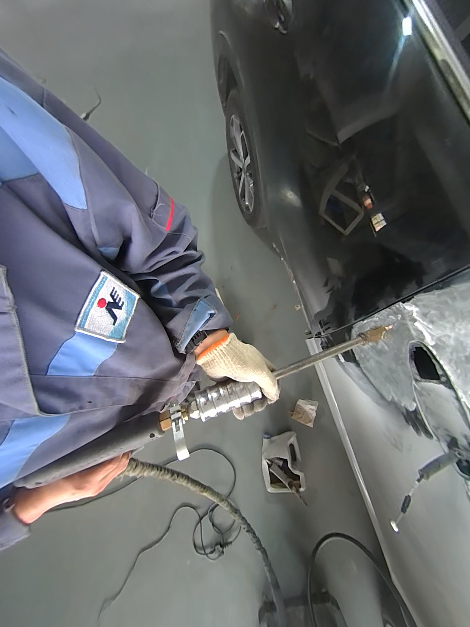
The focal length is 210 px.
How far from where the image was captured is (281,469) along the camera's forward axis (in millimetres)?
1278

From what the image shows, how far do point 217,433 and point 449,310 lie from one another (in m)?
1.420

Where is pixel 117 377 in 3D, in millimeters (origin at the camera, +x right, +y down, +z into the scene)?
(-149, 82, 266)

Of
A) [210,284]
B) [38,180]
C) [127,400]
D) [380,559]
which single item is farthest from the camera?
[380,559]

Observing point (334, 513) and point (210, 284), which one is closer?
point (210, 284)

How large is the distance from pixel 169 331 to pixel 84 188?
218 millimetres

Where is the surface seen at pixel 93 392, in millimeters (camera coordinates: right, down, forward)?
(-161, 89, 237)

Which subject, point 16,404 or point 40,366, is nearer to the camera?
point 16,404

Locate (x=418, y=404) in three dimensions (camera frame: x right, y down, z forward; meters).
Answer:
(0.386, 0.192, 0.441)

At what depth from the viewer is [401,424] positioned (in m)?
0.504

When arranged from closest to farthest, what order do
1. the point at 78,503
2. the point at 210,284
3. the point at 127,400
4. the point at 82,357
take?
the point at 82,357 < the point at 127,400 < the point at 210,284 < the point at 78,503

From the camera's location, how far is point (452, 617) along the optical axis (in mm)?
528

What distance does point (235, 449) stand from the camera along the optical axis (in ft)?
4.555

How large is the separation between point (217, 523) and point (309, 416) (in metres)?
0.886

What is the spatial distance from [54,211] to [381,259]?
522 millimetres

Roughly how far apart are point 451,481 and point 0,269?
2.448ft

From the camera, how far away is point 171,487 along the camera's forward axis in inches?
54.51

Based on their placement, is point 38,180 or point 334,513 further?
point 334,513

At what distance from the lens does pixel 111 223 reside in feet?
0.648

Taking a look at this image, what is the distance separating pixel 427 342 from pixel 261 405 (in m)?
0.336

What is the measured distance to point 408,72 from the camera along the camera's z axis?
0.549 meters

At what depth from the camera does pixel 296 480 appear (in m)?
1.276

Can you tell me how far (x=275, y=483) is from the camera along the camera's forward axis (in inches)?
50.76
